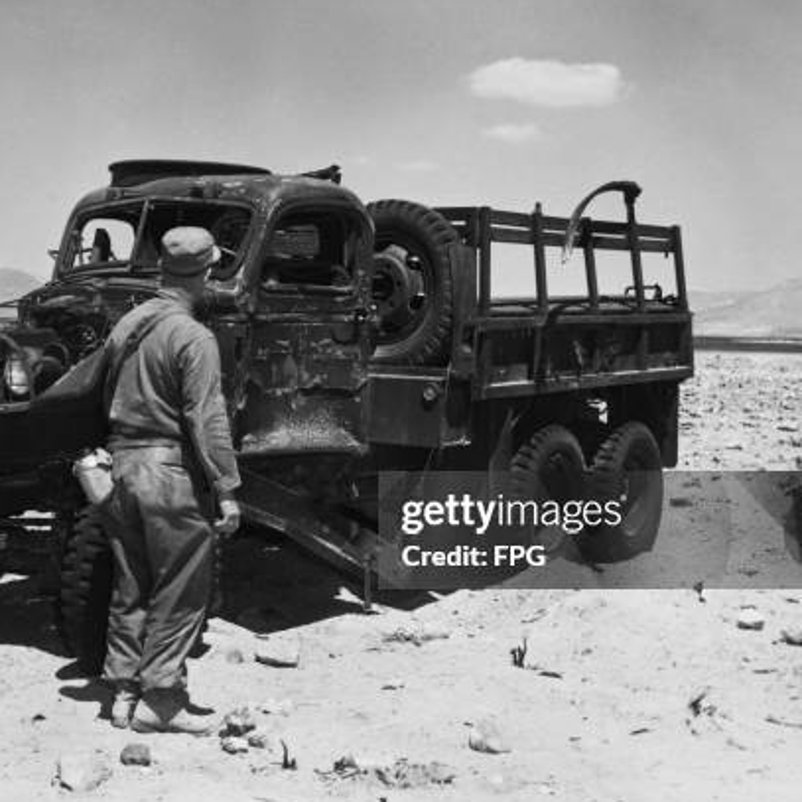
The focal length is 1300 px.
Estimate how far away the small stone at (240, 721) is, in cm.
490.2
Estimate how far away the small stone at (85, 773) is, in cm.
431.2
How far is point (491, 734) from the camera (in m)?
4.766
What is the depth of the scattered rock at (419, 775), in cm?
441.8
